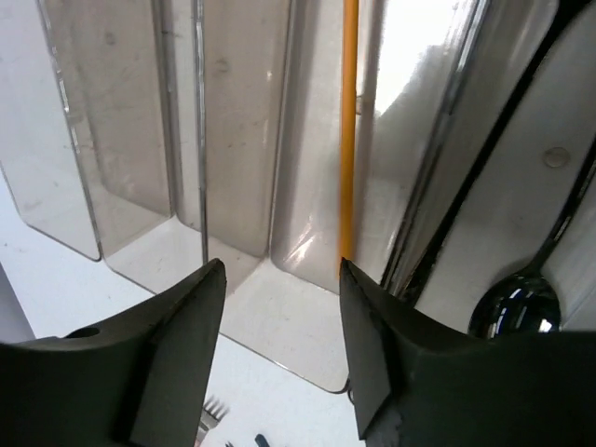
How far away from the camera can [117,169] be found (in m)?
0.20

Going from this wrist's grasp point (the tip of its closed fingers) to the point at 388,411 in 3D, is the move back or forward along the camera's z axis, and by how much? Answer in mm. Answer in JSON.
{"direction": "back", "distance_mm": 73}

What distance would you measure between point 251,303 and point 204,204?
0.263 feet

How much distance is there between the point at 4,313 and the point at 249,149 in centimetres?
53.6

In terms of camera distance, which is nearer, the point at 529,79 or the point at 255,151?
the point at 529,79

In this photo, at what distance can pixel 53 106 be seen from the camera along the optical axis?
245 mm

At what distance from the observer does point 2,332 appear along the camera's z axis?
520 millimetres

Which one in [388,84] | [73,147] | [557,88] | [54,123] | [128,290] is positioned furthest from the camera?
[128,290]

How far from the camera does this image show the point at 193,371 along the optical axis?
0.11 m

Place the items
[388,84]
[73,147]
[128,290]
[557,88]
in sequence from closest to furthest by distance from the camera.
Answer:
[557,88], [388,84], [73,147], [128,290]

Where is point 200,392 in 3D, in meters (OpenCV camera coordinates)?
(-0.031, 0.052, 0.115)

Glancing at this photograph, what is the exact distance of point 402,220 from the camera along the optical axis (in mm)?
176

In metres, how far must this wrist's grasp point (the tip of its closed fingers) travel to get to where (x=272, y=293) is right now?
0.07

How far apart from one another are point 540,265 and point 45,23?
22.5 cm

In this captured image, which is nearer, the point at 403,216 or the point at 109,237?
the point at 403,216

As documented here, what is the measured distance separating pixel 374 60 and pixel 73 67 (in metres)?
0.13

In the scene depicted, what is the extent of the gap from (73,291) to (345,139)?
1.257 ft

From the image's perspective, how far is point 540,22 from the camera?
119mm

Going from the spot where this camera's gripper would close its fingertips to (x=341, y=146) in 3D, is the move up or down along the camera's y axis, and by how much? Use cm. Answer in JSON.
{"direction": "up", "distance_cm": 5.4}

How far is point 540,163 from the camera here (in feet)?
0.45

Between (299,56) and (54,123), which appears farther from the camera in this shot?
(54,123)

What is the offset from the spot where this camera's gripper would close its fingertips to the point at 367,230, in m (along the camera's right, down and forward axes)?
(0.042, -0.016, 0.039)

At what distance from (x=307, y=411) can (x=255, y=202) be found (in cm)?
19.3

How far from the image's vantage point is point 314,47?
0.16 metres

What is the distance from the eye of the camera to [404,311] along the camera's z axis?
0.09 m

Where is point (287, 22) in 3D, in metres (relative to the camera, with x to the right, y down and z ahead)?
(-0.005, -0.090, 0.158)

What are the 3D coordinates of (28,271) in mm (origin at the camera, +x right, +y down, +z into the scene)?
(-329, 52, 440)
